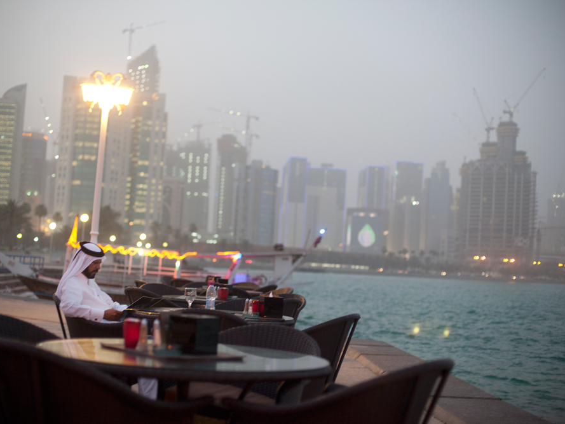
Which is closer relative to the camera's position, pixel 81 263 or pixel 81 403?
pixel 81 403

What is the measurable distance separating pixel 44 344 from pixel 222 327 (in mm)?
1564

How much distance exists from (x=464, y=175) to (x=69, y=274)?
8056 cm

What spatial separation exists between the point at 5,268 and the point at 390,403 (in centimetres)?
2731

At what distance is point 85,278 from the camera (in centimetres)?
369

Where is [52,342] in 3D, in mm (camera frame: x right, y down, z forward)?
(-915, 518, 1939)

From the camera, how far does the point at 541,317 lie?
31.0 metres

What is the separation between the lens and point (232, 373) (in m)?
1.60

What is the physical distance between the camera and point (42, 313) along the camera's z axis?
8.46 metres

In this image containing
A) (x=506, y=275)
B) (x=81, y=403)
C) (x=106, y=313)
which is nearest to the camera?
(x=81, y=403)

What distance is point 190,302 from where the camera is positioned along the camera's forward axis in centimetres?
408

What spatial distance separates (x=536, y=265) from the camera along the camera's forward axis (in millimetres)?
14373

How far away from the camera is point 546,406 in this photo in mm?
7678

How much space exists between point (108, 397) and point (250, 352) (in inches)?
27.1

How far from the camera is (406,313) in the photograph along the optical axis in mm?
31402

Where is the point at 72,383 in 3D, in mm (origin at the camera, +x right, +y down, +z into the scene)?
(-662, 540, 1535)

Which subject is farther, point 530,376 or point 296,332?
point 530,376

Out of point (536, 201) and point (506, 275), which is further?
point (506, 275)

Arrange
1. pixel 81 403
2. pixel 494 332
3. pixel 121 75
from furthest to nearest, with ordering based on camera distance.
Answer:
pixel 494 332 > pixel 121 75 > pixel 81 403

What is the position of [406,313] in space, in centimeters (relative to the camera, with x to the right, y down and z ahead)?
(768, 632, 3088)

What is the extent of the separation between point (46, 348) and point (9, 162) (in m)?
83.5

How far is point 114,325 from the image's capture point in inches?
119

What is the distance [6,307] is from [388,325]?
16.9 metres
